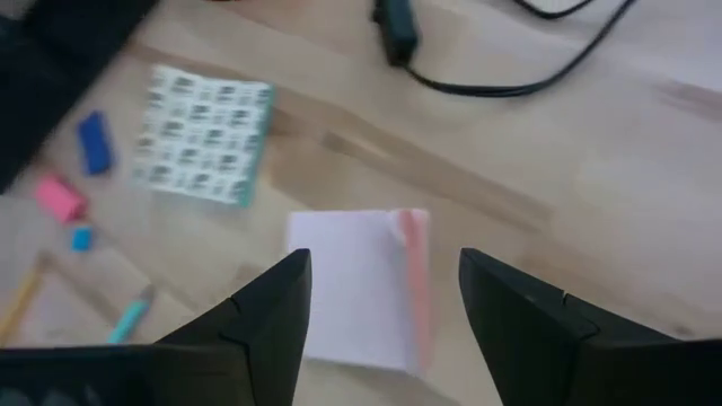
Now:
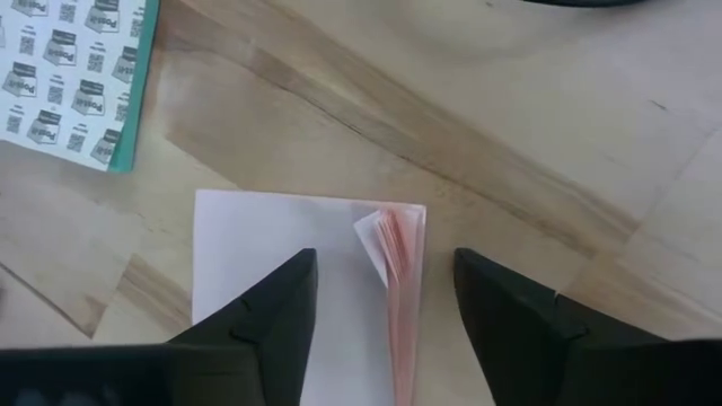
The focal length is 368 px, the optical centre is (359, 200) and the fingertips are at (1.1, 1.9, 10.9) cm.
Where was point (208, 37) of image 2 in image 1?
[297, 128]
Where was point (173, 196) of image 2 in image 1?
[274, 220]
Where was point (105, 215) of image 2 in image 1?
[232, 236]
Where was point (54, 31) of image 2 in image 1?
[210, 130]
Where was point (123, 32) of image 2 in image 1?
[250, 127]
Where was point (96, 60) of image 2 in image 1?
[233, 143]
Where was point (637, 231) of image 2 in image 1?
[554, 215]
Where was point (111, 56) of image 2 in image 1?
[241, 141]
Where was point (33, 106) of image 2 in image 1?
[193, 172]
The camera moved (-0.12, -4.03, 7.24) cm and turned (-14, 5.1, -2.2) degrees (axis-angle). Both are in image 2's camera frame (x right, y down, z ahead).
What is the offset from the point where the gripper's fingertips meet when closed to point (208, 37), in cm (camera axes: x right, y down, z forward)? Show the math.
In image 1: (297, 128)
Lens distortion: small
Without the rotation = (297, 128) rotated by (14, -5.1, 2.2) degrees = (261, 22)
Disparity in x = 261 − 208 = 53 px
Pixels from centre = 261 − 359 = -98 px
Depth = (focal length × move right − pixels from centre × move ahead) / disparity = (368 × (-0.12) − (-98) × 7.24) / 53 = (-44.16 − (-709.52)) / 53 = 665.36 / 53 = 12.6 cm
Right of the camera = (x − centre x) × depth / focal length = (208 − 359) × 12.6 / 368 = -5.2 cm
Down from the camera = (y − centre y) × depth / focal length = (37 − 200) × 12.6 / 368 = -5.6 cm
Offset = (right, down, depth) − fingertips = (-5.2, -5.6, 12.6) − (1.1, 1.9, 10.9) = (-6.3, -7.5, 1.7) cm
Between the fingers? no
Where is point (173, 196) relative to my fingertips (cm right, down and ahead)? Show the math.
In image 1: (274, 220)
Lens distortion: small
Without the rotation = (274, 220) rotated by (14, -5.1, 2.2) degrees = (238, 124)
Disparity in y = 124 − 196 = -72 px
Pixels from centre = 124 − 200 = -76 px
Depth = (focal length × move down − pixels from centre × move ahead) / disparity = (368 × (-4.03) − (-76) × 7.24) / (-72) = (-1483.04 − (-550.24)) / (-72) = -932.8 / (-72) = 13.0 cm
Right of the camera = (x − centre x) × depth / focal length = (173 − 359) × 13.0 / 368 = -6.6 cm
Down from the camera = (y − centre y) × depth / focal length = (196 − 200) × 13.0 / 368 = -0.1 cm
Offset = (right, down, depth) − fingertips = (-6.6, -0.1, 13.0) − (1.1, 1.9, 10.9) = (-7.7, -2.0, 2.1) cm
Between the fingers? no
